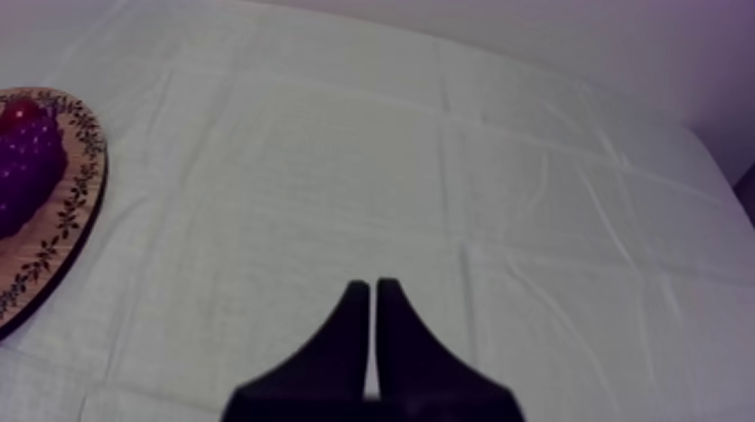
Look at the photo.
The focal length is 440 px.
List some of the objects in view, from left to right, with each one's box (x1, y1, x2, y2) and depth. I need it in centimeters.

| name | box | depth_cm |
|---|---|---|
| round wooden board | [0, 88, 107, 339] | 23.9 |
| white tablecloth | [0, 0, 755, 422] | 38.8 |
| purple grape bunch | [0, 109, 67, 238] | 25.3 |

